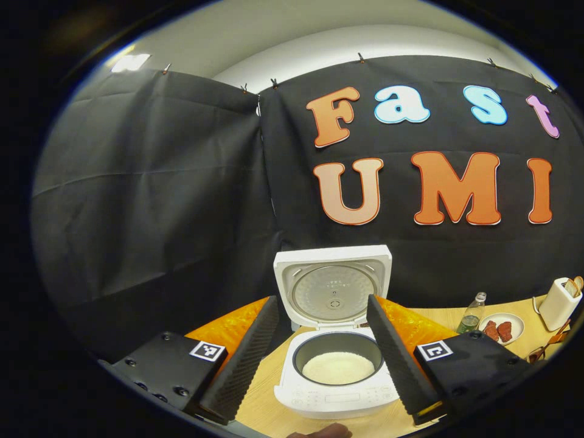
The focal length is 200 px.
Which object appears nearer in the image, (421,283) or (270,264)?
(421,283)

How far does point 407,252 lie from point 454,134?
0.559 meters

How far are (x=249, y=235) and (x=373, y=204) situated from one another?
596 mm

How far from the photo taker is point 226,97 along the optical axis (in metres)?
0.852

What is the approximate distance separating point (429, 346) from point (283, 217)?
1.055 metres

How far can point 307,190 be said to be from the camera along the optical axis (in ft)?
3.162

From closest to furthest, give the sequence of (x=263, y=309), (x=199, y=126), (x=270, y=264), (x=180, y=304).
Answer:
(x=263, y=309) → (x=180, y=304) → (x=199, y=126) → (x=270, y=264)

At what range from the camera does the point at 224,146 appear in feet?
2.789

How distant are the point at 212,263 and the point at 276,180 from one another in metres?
0.613

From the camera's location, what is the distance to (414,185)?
23.42 inches

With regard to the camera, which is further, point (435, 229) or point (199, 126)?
point (199, 126)

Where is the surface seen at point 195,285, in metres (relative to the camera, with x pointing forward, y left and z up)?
(0.658, 0.389, -0.288)

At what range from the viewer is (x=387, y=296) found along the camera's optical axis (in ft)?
2.391

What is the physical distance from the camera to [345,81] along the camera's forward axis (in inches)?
27.58

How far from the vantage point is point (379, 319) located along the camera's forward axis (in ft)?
0.328

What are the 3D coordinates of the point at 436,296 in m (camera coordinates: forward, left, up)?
(0.569, -0.574, -0.367)

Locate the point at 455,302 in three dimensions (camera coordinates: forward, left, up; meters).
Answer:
(0.509, -0.649, -0.394)

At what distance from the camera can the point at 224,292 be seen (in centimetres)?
76.7

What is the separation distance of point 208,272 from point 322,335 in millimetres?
532

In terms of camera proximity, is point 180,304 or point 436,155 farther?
point 180,304

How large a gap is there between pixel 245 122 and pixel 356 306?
1.132 m

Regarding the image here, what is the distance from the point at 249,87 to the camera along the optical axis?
106.2cm

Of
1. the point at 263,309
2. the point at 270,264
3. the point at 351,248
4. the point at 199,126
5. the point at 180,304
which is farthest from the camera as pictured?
the point at 270,264
